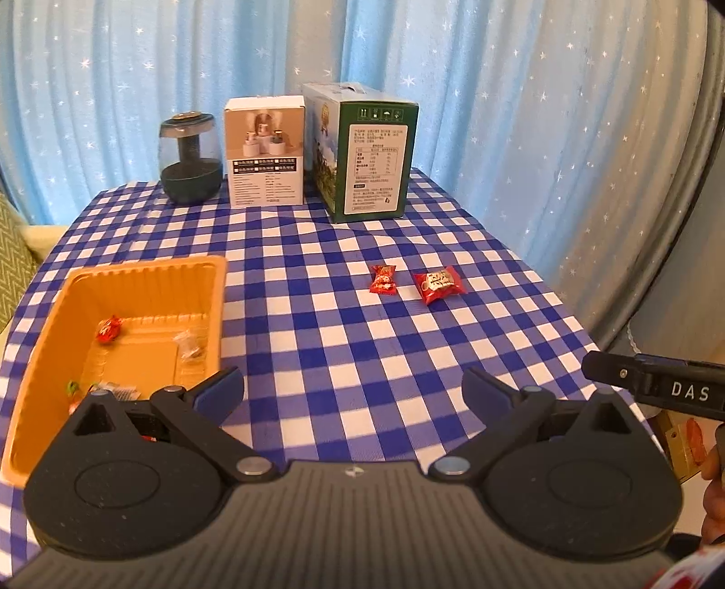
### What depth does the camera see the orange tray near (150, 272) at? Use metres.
The orange tray near (150, 272) sits about 0.333 metres away.

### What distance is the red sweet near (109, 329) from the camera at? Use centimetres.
Maybe 31.1 centimetres.

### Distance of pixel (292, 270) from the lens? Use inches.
Roughly 17.5 inches.

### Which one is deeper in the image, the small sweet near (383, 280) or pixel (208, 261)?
The small sweet near (383, 280) is further.

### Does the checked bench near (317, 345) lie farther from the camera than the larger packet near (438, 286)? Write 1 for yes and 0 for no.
0

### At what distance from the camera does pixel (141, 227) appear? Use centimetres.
The camera is 50.0 centimetres from pixel (141, 227).

